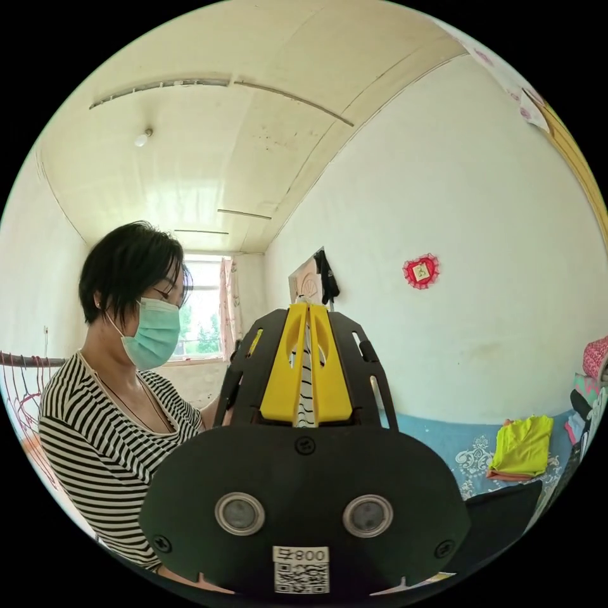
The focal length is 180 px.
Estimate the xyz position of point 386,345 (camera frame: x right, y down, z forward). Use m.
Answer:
(0.827, 0.373, 1.719)

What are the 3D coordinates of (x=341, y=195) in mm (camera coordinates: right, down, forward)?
(474, -1560, 2126)

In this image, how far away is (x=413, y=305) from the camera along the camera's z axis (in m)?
1.449

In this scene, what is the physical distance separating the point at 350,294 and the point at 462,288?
4.213ft

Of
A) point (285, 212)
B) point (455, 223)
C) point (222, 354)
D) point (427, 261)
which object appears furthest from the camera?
point (222, 354)

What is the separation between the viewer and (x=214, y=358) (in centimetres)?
379.8

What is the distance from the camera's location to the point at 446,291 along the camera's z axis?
118.1 centimetres

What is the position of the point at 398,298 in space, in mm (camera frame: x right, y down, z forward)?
(887, -105, 1590)

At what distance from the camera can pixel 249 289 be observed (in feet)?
14.955

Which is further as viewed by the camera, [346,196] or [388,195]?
[346,196]

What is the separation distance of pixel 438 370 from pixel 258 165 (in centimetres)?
334.8

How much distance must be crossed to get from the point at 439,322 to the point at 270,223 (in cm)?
363.6

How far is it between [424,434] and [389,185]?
7.672 ft

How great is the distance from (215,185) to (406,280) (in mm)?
3080

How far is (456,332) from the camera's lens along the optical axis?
3.609ft

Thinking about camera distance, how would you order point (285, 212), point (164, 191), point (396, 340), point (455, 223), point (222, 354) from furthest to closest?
point (222, 354)
point (285, 212)
point (164, 191)
point (396, 340)
point (455, 223)

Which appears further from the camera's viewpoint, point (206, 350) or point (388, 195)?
point (206, 350)

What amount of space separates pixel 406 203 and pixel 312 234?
166.9 centimetres

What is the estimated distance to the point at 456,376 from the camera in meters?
1.063

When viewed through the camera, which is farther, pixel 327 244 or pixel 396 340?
pixel 327 244

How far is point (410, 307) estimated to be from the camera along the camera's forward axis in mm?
1484

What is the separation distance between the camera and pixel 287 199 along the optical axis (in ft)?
9.729

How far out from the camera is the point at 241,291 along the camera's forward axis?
14.626 ft
